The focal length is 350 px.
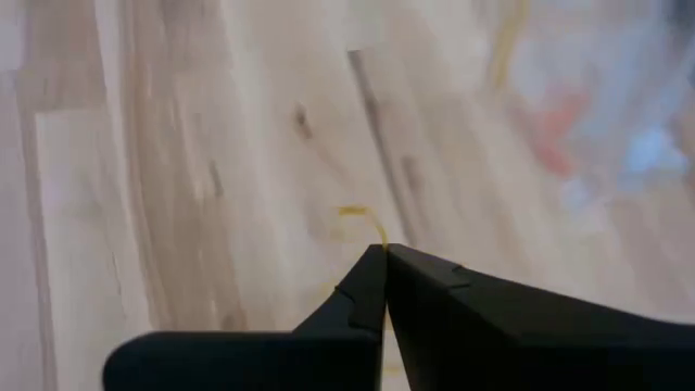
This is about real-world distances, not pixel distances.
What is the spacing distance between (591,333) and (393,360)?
0.658 ft

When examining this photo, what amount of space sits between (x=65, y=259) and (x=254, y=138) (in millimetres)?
136

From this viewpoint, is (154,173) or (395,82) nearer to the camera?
(154,173)

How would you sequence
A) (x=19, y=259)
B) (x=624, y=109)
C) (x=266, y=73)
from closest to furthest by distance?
(x=19, y=259) → (x=266, y=73) → (x=624, y=109)

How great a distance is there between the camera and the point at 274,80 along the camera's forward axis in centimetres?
26.6

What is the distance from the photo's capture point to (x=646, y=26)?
36.3 cm

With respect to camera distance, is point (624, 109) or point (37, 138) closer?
point (37, 138)

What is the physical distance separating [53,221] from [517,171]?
328 millimetres

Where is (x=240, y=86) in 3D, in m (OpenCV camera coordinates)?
(-0.081, -0.083, 0.260)

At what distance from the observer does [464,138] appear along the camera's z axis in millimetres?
283

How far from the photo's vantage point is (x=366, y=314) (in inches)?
2.44

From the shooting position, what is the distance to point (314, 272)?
9.18 inches

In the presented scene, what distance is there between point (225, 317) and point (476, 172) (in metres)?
0.210

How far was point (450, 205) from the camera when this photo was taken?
0.265m

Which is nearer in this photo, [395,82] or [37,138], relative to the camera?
[37,138]

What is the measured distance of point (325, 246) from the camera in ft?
0.785

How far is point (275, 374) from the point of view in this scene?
0.038 m

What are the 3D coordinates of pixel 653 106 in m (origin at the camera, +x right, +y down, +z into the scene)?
(0.291, -0.088, 0.333)

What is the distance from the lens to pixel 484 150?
284 mm

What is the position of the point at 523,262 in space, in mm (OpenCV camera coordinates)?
(132, 48, 264)

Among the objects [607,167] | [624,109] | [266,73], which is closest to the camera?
[266,73]

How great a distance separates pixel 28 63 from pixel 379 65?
0.248 m

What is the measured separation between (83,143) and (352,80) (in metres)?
0.193
